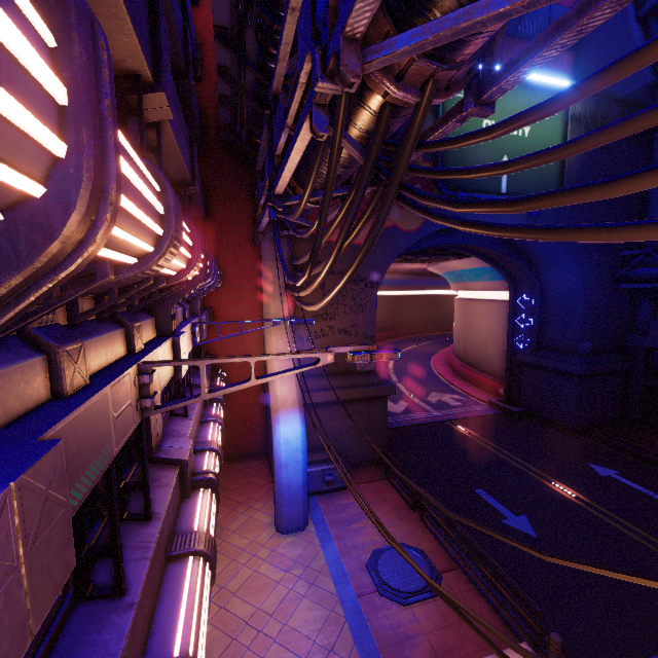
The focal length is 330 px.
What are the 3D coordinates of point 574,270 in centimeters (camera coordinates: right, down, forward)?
(1435, -340, 1925)

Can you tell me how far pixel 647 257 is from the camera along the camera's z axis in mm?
19297

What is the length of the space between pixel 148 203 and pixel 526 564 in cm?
1387

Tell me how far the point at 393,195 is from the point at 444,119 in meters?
1.25

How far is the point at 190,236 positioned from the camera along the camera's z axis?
14.0 feet

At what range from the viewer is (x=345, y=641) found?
26.3ft

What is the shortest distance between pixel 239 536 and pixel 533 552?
1201 centimetres

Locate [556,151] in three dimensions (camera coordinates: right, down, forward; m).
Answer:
(1.88, -1.47, 2.72)

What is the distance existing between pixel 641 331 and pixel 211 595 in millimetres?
26518

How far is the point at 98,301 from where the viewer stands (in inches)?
146

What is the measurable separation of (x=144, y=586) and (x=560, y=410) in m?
23.8

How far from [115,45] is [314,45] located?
2639 millimetres

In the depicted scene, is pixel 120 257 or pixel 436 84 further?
pixel 436 84

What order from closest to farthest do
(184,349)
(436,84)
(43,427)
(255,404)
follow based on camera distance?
(43,427) → (436,84) → (184,349) → (255,404)

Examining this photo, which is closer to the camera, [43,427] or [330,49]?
[43,427]

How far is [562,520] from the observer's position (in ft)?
40.6

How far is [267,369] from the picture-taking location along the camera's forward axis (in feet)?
40.2

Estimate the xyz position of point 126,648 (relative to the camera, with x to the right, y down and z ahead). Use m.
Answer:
(-1.82, 2.88, 2.97)

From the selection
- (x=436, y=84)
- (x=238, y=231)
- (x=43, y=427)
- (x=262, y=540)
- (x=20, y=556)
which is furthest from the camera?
(x=238, y=231)

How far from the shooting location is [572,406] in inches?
781

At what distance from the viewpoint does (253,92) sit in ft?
33.3

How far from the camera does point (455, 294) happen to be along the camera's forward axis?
67.1 m

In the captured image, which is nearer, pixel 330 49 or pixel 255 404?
pixel 330 49
